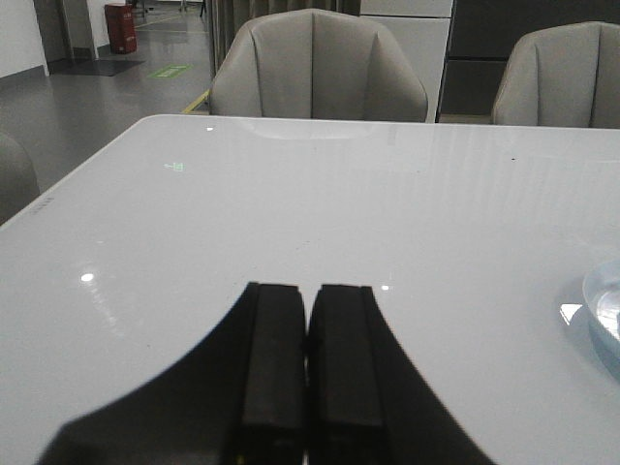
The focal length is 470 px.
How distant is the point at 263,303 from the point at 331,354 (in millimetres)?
23

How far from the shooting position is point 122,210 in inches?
21.63

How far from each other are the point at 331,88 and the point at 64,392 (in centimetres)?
95.7

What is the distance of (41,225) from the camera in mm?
516

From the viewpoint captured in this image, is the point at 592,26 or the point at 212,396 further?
the point at 592,26

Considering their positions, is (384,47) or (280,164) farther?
(384,47)

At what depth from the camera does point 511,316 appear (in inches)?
15.35

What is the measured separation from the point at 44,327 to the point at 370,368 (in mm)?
364

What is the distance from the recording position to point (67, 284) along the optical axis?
420 millimetres

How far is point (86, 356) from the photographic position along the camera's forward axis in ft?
1.124

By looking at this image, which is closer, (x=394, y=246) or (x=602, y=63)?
(x=394, y=246)

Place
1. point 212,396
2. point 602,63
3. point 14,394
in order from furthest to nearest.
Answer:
point 602,63, point 14,394, point 212,396

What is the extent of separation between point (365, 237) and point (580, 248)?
0.218 m

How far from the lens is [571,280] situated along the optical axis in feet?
1.435

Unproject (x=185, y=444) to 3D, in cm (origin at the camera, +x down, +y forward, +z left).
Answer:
(3.0, 6.2, 1.6)

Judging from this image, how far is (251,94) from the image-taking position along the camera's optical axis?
109.7 cm

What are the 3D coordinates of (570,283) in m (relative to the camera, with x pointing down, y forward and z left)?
(0.065, 0.433, -0.234)

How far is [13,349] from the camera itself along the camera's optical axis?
34.8 centimetres

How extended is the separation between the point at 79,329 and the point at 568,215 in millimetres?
517

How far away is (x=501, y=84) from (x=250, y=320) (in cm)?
103.9

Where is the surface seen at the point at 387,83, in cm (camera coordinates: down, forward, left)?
(-29.0, 108.6, -17.6)

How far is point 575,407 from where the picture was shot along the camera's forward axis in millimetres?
309

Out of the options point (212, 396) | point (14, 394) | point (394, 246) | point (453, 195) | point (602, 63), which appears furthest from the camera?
point (602, 63)
